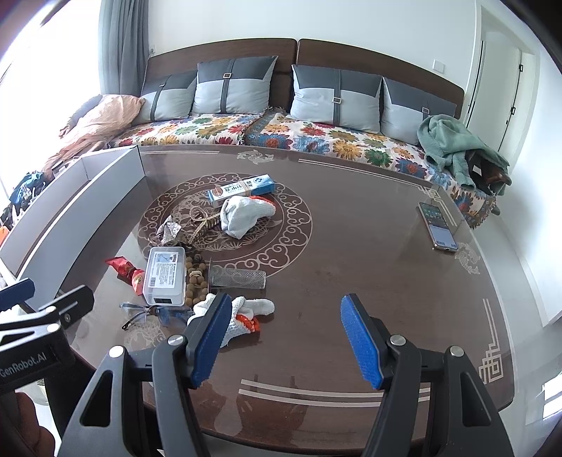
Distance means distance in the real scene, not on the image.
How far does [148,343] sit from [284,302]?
0.208m

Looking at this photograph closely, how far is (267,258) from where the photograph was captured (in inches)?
13.82

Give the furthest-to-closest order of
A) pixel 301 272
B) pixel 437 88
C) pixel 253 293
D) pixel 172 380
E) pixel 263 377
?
pixel 437 88 > pixel 301 272 > pixel 253 293 > pixel 263 377 > pixel 172 380

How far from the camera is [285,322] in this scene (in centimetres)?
27.8

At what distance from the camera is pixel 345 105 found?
105.5cm

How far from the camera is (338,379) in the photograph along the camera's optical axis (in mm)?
225

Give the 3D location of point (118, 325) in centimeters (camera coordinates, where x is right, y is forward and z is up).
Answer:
(-25.2, 23.8, -12.8)

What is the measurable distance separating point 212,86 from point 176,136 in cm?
52.6

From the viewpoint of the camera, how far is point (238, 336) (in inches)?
10.15

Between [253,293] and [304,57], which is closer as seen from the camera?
[253,293]

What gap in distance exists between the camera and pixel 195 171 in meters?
0.535

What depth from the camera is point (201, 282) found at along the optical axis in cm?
29.9

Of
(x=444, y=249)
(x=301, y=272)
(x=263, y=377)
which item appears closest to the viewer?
(x=263, y=377)

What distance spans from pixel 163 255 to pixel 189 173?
0.325 metres

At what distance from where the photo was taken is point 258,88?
112.0 cm

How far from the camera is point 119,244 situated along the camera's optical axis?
1.128 feet

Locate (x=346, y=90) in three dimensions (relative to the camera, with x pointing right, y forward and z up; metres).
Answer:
(0.369, 1.025, 0.905)

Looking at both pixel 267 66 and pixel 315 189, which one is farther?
pixel 267 66

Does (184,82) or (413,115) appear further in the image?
(184,82)

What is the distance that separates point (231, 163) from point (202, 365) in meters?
0.583

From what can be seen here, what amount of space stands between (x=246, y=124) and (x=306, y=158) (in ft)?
2.017

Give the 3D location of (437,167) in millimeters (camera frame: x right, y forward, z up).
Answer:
(810, 886, 391)

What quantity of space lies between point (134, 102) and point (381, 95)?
5.759ft
